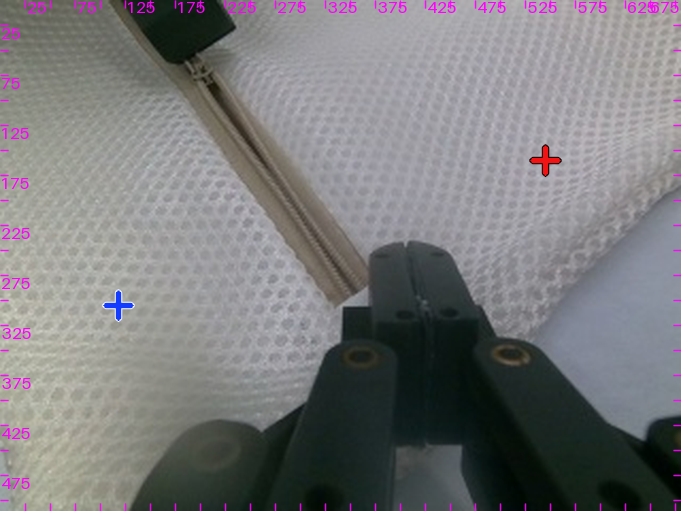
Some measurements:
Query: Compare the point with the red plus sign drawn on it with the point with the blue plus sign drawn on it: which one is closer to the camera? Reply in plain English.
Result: For the point with the red plus sign drawn on it versus the point with the blue plus sign drawn on it, closer to the camera is the point with the blue plus sign drawn on it.
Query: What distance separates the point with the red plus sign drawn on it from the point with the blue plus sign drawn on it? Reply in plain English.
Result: From the point with the red plus sign drawn on it to the point with the blue plus sign drawn on it it is 10.6 centimeters.
